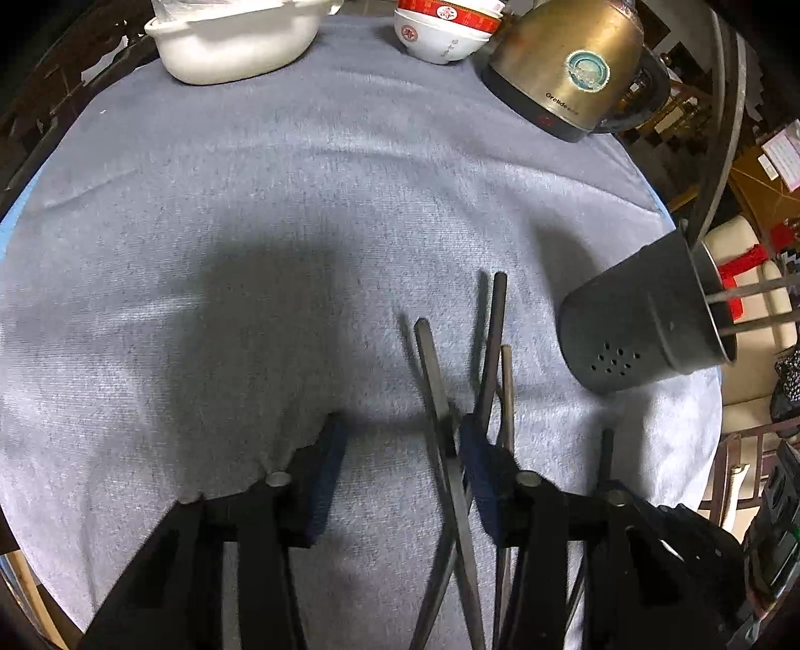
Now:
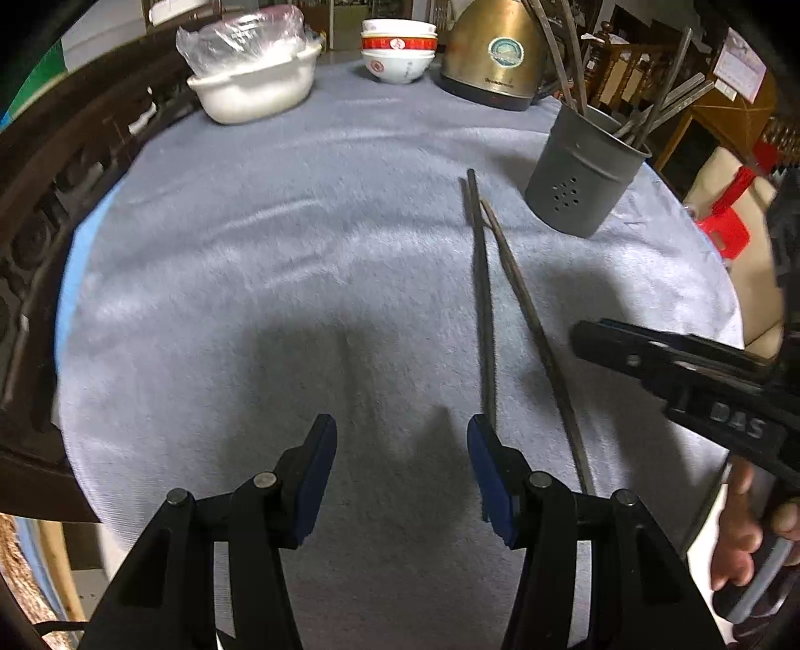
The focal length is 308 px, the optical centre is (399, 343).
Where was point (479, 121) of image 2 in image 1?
[522, 149]
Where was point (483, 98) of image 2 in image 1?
[532, 113]
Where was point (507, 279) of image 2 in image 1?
hidden
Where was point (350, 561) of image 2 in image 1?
out of view
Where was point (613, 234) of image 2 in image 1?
hidden
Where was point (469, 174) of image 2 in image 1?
[496, 273]
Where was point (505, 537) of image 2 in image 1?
on the gripper
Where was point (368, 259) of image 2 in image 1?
hidden
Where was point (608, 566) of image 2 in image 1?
on the gripper
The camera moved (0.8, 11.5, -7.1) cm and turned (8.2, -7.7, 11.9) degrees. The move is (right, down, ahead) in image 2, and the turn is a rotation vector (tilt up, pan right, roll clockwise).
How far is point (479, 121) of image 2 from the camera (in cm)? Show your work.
Match in image 1: (522, 149)
Lens distortion: too large to triangulate
Depth by eye ≈ 30.6 cm
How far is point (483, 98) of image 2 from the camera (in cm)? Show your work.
Match in image 1: (532, 113)
Lens distortion: too large to triangulate
Depth by eye ≈ 33.0 cm
